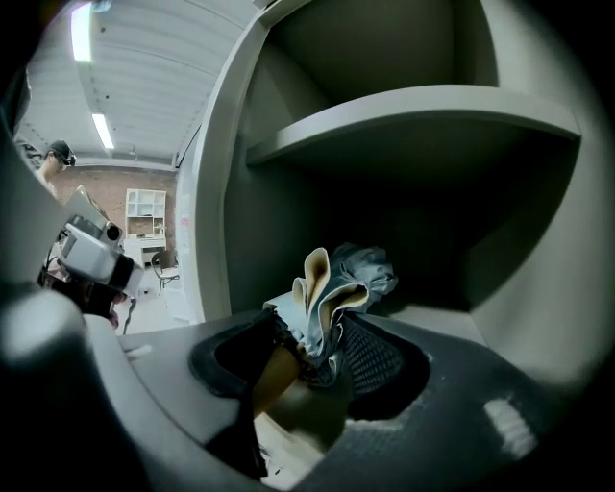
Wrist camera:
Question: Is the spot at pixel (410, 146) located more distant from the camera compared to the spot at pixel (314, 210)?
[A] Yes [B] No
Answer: B

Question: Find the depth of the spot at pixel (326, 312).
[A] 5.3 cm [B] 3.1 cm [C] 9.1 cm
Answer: C

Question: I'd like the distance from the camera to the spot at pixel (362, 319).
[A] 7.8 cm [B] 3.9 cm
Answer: A

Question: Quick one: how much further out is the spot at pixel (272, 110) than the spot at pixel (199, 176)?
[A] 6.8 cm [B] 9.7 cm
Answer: A

